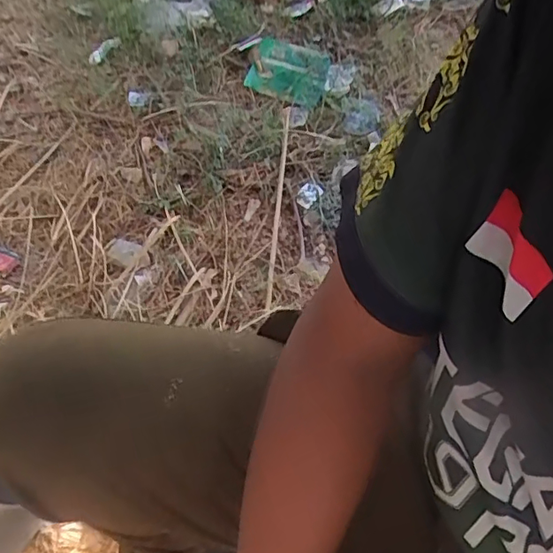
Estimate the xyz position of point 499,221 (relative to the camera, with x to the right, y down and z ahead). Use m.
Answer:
(0.098, -0.024, 0.239)

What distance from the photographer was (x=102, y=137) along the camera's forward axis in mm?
1075

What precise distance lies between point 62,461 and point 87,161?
0.822 metres

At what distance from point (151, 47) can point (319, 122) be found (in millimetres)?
421

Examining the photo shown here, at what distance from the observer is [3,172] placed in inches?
42.07

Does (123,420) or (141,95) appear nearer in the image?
(123,420)

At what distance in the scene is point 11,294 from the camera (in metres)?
0.913

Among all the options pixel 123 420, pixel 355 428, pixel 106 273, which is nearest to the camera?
pixel 355 428

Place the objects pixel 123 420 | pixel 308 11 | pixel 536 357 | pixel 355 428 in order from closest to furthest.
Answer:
pixel 536 357 → pixel 355 428 → pixel 123 420 → pixel 308 11

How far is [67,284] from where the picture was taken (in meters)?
0.930

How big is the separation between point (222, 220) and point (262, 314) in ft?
0.700

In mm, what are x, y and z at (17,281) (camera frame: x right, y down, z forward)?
(-443, 8, 928)

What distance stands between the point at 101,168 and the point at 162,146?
123mm

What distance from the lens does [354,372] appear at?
31.4 centimetres

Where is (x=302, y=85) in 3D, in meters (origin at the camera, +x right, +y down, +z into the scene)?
(0.051, -0.374, 1.064)

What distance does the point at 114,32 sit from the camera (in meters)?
1.223

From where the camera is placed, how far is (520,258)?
0.227 meters

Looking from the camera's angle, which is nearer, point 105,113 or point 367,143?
point 367,143

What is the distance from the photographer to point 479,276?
253 mm

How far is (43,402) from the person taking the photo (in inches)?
13.85

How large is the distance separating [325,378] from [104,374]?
0.500ft

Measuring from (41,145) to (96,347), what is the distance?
2.763 ft

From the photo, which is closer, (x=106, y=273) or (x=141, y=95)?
(x=106, y=273)
